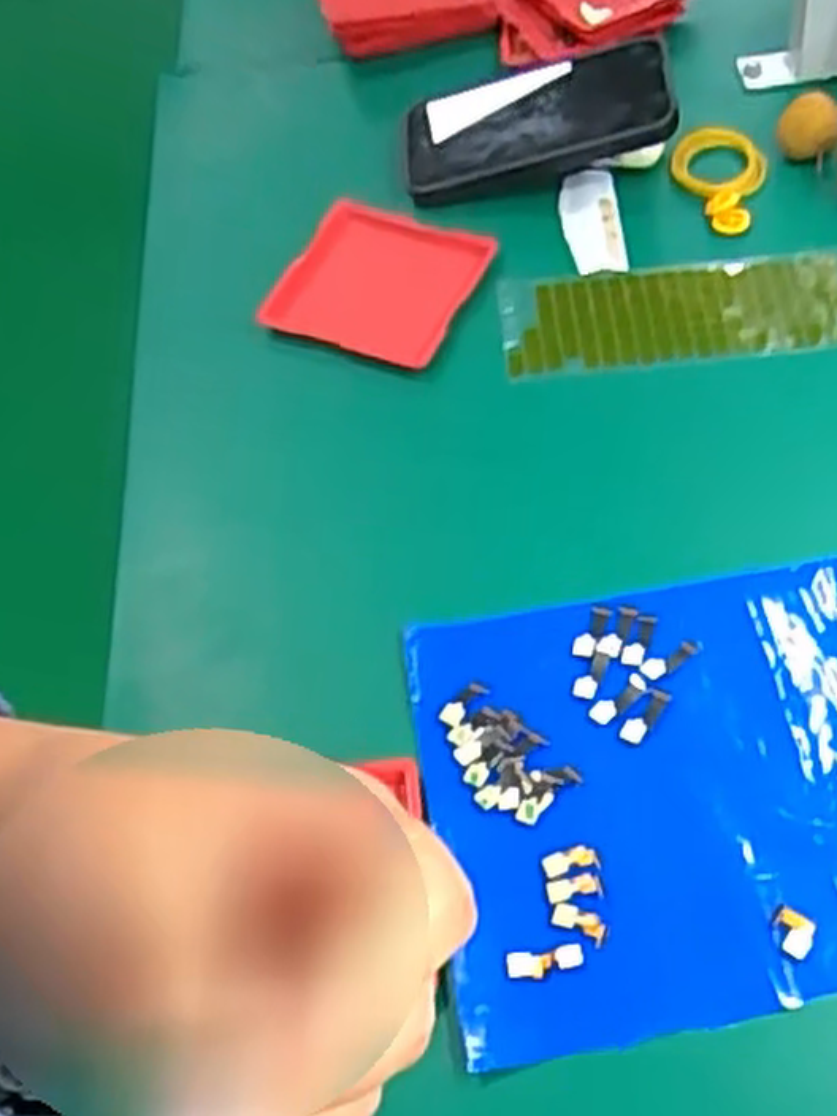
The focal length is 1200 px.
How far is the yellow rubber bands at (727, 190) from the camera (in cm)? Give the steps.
Edges: (718, 126), (718, 235)
True size: about 6.3 cm
Size in the image = 235 - 126 = 109 px
Distance from the camera = focal length * true size / size in the image = 1200 * 6.3 / 109 = 69.4 cm
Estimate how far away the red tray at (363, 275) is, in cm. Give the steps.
Edges: (256, 319), (498, 247)
True size: about 13.8 cm
Size in the image = sqrt((498 - 256)^2 + (319 - 247)^2) = 252 px
Distance from the camera = focal length * true size / size in the image = 1200 * 13.8 / 252 = 65.7 cm
